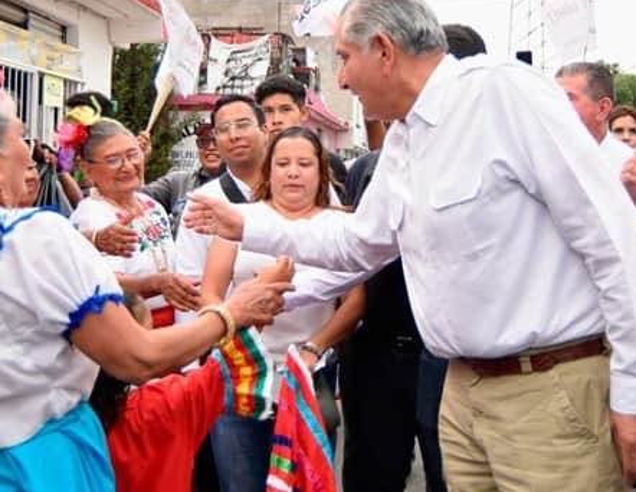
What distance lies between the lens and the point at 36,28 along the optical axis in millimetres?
10587

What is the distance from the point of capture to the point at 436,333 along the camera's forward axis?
240 cm

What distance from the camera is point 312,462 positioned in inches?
104

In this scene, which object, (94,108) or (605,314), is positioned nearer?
(605,314)

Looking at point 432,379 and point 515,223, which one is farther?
point 432,379

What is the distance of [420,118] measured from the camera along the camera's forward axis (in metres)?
2.39

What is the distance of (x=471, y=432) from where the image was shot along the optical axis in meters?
2.50

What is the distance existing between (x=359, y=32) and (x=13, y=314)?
1238 millimetres

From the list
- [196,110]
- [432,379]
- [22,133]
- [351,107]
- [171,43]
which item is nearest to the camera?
[22,133]

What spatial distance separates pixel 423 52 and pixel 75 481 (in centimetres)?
150

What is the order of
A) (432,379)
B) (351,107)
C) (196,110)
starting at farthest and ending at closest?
(351,107) > (196,110) > (432,379)

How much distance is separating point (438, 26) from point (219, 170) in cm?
288

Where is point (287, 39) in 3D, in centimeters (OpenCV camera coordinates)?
(-93, -614, 2508)

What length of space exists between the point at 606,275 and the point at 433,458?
1306 millimetres

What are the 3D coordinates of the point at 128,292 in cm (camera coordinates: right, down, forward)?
(-64, 16, 282)

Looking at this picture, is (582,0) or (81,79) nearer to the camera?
(582,0)

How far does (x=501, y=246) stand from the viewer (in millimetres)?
2257

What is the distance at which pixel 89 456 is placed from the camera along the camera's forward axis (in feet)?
6.70

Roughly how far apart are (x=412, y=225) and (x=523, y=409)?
1.95ft

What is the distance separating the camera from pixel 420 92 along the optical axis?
7.96 ft

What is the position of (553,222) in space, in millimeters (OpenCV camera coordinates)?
(623, -62, 2251)

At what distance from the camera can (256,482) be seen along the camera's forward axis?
318 cm

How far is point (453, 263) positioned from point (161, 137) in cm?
1382
